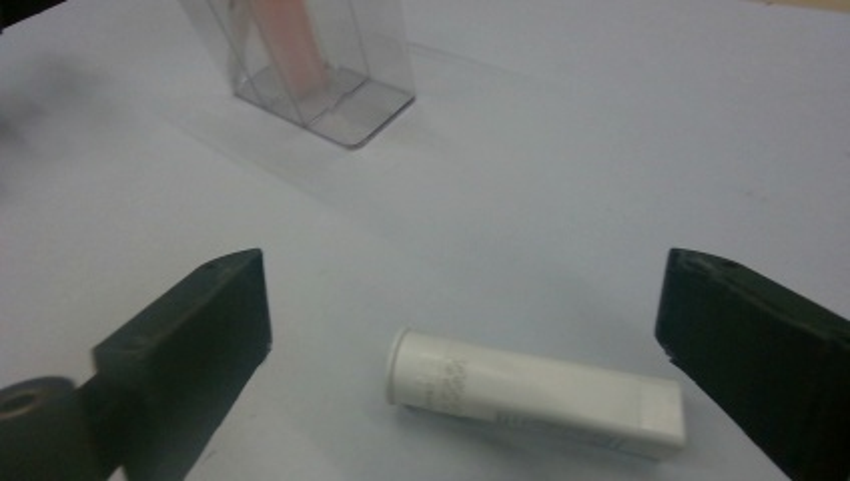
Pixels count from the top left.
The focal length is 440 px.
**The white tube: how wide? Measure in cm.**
1.9 cm

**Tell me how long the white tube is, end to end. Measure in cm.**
8.6 cm

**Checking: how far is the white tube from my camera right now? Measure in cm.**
12.9 cm

